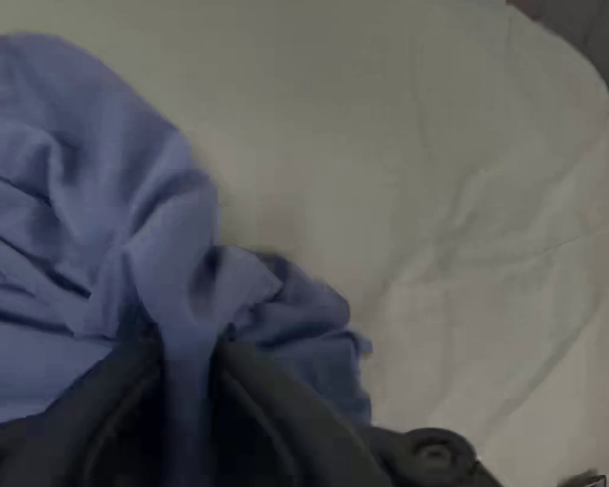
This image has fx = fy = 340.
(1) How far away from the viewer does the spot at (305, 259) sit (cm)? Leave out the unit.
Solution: 19.0
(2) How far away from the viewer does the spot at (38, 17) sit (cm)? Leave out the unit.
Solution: 24.2
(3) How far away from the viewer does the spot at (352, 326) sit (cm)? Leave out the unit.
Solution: 18.0
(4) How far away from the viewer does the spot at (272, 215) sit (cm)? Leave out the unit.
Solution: 19.8
